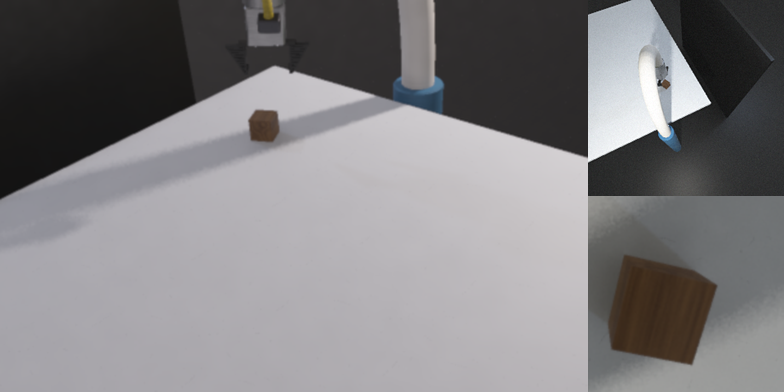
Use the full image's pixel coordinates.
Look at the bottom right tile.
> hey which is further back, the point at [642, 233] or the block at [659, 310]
The point at [642, 233] lies farther out.
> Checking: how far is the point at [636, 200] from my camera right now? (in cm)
19.4 cm, roughly.
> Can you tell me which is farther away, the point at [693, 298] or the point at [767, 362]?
The point at [767, 362] is the more distant one.
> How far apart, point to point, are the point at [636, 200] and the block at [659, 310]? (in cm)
Looks like 6.2 cm.
